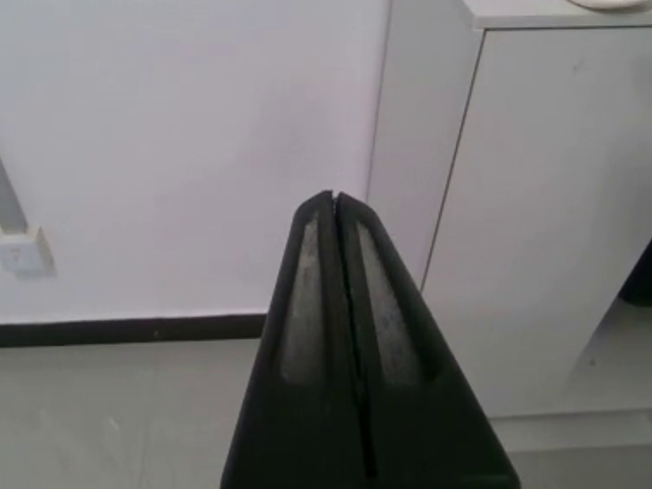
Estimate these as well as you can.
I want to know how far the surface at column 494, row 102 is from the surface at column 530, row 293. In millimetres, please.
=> Roughly 241 mm
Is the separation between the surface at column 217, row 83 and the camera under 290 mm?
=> No
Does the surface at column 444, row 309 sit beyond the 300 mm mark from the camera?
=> Yes
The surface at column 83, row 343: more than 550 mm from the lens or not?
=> Yes
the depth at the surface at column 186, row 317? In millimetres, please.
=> Roughly 866 mm
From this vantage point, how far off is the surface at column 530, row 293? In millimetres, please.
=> Roughly 570 mm
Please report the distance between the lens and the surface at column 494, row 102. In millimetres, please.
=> Roughly 399 mm
